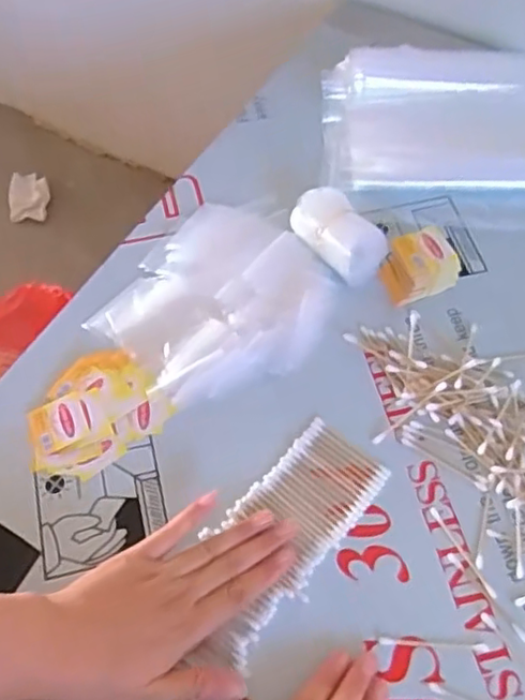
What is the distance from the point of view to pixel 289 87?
2.372 ft

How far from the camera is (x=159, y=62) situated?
4.577 feet

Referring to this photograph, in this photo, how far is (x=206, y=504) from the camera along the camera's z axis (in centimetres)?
47.3

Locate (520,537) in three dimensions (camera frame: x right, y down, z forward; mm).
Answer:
(183, 133, 476)

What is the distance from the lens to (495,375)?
1.762 ft

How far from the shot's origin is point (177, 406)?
537mm

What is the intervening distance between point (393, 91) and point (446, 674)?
52.9 centimetres

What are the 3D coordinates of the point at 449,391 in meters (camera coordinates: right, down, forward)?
(0.145, 0.033, 0.526)

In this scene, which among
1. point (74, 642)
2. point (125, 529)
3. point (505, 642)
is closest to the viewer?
point (74, 642)

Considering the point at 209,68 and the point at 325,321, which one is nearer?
the point at 325,321

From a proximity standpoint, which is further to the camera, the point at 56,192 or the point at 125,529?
the point at 56,192

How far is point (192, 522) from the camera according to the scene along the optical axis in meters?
0.47

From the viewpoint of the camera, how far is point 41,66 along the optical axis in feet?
4.92

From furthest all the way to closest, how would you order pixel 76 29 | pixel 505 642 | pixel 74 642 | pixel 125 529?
1. pixel 76 29
2. pixel 125 529
3. pixel 505 642
4. pixel 74 642

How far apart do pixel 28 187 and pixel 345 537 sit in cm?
101.2

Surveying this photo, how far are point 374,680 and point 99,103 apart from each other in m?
1.43

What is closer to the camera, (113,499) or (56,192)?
(113,499)

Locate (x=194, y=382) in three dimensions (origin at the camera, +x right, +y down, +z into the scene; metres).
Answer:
(-0.053, 0.025, 0.538)

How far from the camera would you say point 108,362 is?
0.55 meters

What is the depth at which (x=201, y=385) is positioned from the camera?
539 millimetres

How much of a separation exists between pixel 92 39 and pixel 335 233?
3.308 ft

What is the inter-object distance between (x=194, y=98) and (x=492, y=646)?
1288mm

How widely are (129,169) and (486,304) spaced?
99.0 centimetres
